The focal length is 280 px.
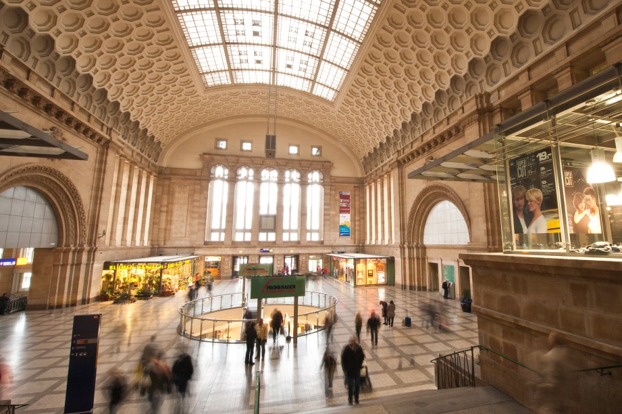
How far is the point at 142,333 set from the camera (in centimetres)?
1139

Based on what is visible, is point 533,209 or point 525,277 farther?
point 533,209

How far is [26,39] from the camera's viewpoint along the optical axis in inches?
516

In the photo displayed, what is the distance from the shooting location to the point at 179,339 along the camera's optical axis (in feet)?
35.1

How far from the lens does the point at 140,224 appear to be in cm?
2628

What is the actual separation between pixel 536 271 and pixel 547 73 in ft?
37.9

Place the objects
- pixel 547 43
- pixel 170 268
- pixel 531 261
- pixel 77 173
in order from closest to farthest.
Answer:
pixel 531 261, pixel 547 43, pixel 77 173, pixel 170 268

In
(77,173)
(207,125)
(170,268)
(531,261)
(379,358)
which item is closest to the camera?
(531,261)

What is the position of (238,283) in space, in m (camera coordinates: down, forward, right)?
(7.31, 27.07, -7.00)

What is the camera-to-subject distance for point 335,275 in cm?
3041

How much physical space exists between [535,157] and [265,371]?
842 cm

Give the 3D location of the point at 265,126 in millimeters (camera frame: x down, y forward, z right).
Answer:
(-9501, 33066, -5414)

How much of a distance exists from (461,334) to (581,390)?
8234 millimetres

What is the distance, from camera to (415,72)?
18.8 meters

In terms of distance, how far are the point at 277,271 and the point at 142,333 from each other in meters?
20.0

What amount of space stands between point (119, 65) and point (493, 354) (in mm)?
23833

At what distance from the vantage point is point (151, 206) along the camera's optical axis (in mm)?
28744

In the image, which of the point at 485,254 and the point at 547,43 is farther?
the point at 547,43

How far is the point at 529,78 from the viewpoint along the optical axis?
1261 cm

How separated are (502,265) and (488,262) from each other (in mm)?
306

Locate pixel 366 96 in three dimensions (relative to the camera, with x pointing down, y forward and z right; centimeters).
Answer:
(-974, 2464, 489)

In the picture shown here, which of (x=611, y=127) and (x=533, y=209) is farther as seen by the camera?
(x=533, y=209)

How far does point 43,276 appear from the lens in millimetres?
15959
